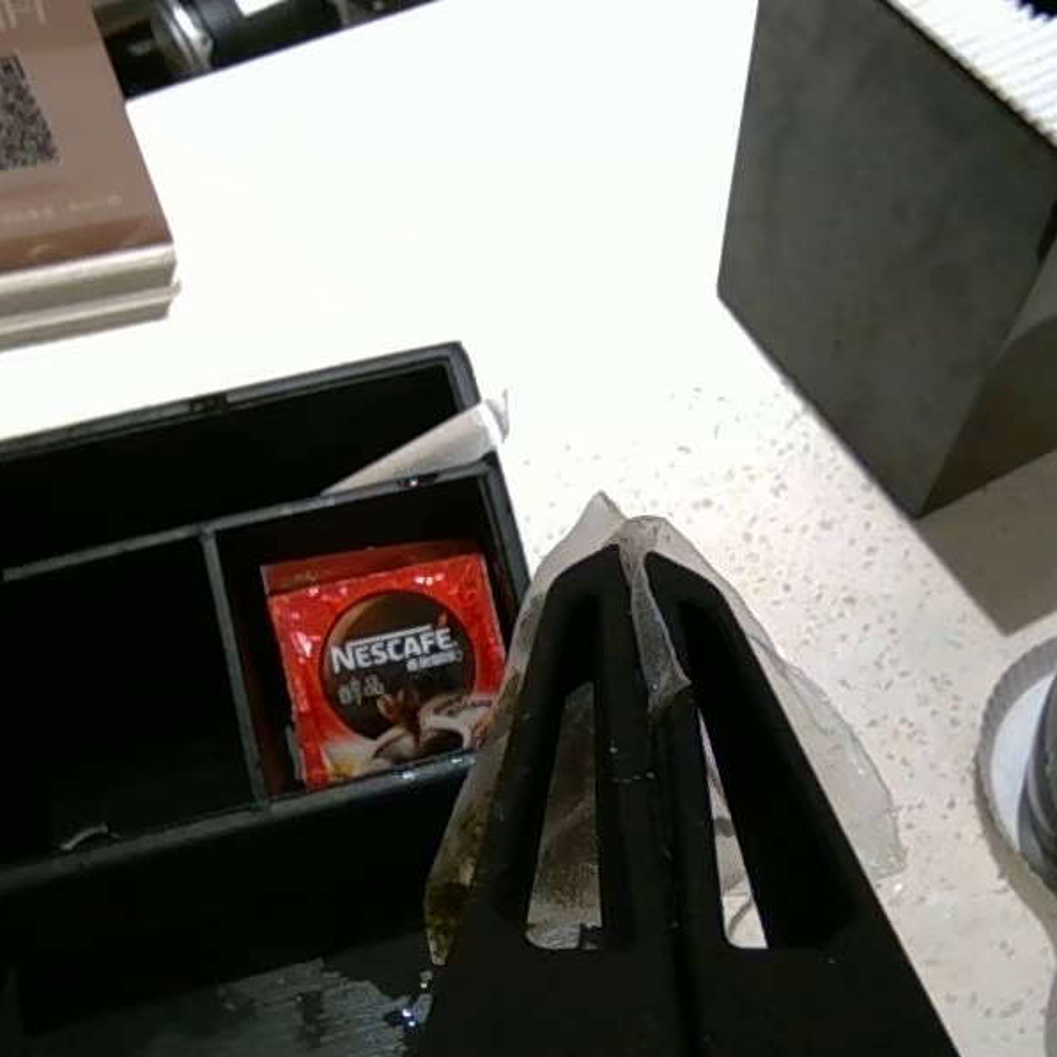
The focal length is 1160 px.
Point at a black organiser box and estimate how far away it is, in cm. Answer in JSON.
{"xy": [144, 838], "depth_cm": 29.4}
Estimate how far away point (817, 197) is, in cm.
37.6
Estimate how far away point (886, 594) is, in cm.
40.0
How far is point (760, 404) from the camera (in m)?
0.439
